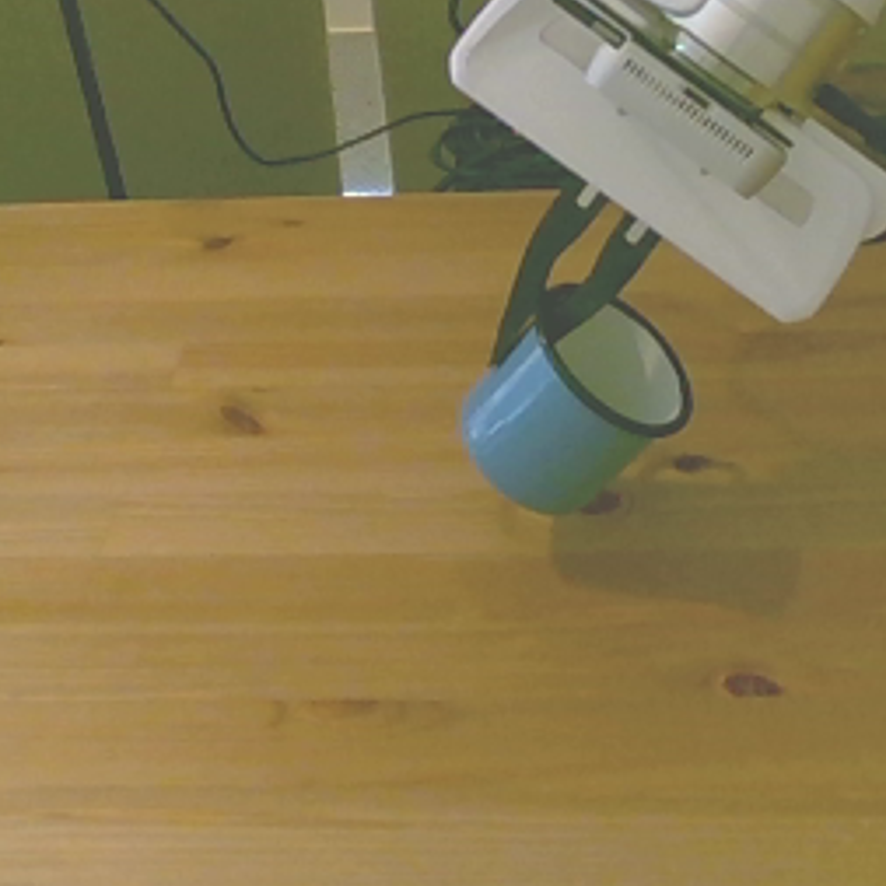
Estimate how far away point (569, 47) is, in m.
0.603
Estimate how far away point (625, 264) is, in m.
0.623
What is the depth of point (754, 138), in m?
0.596
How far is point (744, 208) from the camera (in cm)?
60.3
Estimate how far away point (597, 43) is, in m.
0.601
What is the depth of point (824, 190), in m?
0.596
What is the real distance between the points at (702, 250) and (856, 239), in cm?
6.7
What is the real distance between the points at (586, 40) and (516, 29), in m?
0.031
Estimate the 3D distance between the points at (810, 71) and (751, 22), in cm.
3.5
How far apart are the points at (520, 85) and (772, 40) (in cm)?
11.3
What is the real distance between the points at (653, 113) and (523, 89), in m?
0.058
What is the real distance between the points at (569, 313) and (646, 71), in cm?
11.5
